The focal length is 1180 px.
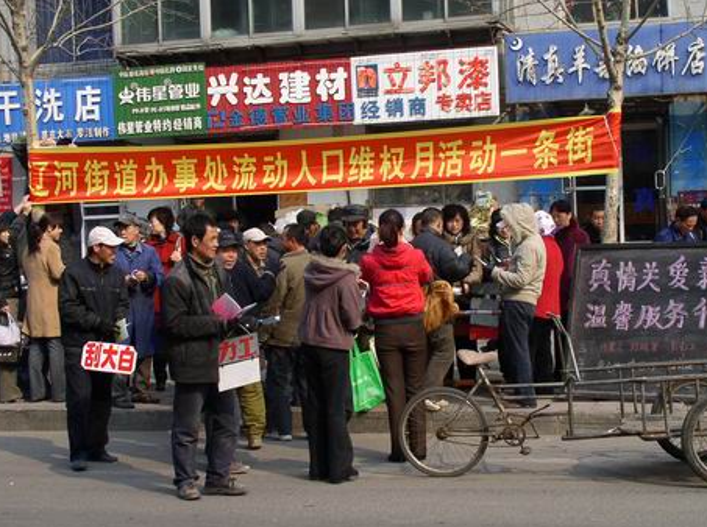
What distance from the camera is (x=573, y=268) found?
34.0 ft

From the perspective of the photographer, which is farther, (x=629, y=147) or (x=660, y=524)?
(x=629, y=147)

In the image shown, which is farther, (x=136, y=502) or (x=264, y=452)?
(x=264, y=452)

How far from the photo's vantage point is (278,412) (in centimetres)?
1008

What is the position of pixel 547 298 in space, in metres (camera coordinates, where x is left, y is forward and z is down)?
(-1.74, 10.56, 0.31)

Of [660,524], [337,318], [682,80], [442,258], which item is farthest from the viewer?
[682,80]

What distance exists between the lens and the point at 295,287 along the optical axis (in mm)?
9820

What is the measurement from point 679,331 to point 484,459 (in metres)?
2.09

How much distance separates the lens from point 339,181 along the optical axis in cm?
1109

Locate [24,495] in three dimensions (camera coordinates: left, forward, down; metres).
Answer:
(2.28, 8.26, 1.61)

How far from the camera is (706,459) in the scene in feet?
25.9

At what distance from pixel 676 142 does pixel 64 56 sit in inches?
467

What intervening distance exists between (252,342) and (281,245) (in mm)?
3022

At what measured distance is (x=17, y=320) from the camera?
11346mm

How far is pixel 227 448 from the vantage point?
8.01 m

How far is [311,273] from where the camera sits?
8.39 m

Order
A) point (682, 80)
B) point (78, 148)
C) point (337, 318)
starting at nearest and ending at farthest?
point (337, 318), point (78, 148), point (682, 80)

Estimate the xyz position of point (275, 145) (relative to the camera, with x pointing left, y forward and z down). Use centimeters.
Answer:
(74, 1130, -112)

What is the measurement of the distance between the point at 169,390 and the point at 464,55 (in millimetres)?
9718

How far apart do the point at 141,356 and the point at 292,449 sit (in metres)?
2.36

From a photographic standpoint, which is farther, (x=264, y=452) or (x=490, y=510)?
(x=264, y=452)

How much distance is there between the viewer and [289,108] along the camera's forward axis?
68.0 ft

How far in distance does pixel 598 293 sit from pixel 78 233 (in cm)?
1502
